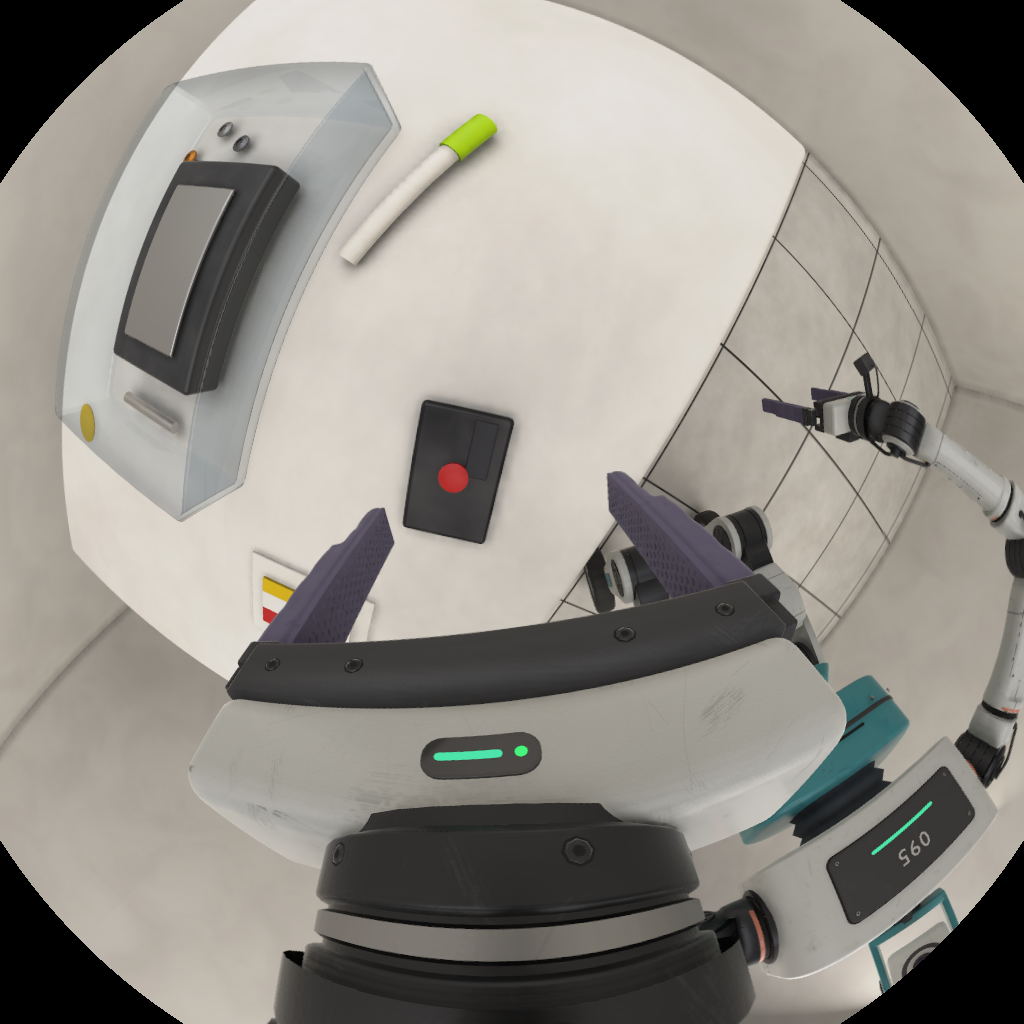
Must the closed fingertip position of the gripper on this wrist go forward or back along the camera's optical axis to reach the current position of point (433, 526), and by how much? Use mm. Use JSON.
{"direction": "forward", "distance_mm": 120}

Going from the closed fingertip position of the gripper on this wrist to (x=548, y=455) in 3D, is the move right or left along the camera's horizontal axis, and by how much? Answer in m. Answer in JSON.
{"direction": "right", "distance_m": 0.040}

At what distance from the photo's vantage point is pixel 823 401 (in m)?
0.396

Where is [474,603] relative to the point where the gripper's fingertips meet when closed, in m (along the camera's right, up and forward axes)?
(-0.031, -0.097, 0.165)

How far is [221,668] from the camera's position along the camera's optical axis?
1.406 feet

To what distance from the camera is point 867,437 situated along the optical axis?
1.131 feet

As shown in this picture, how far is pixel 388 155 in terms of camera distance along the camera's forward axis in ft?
0.670

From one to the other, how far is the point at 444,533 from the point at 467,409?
0.114 m

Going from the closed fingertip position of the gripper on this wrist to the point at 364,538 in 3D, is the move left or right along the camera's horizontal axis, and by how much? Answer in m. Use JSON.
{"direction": "left", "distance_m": 0.064}

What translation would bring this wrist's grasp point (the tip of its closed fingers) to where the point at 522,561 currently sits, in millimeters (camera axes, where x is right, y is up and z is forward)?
(19, -50, 147)

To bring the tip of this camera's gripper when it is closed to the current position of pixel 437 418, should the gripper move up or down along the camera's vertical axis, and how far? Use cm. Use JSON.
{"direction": "up", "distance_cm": 7.6}

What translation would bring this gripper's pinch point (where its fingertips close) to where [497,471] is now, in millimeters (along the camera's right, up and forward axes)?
(-4, 33, 103)

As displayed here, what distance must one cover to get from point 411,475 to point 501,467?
0.079m

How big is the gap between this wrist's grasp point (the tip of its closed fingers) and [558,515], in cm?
14.0

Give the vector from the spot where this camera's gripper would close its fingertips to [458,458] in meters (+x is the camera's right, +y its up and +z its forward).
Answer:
(-0.037, 0.044, 0.097)

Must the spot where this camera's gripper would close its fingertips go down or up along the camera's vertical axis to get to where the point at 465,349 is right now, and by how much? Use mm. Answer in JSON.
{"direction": "up", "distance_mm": 132}

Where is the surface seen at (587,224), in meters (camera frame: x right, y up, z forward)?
(0.064, 0.243, 0.239)

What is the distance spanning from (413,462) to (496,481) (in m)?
0.074

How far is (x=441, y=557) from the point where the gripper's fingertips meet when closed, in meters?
0.163

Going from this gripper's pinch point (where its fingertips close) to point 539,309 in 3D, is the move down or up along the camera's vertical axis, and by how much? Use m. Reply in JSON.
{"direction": "up", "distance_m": 0.164}
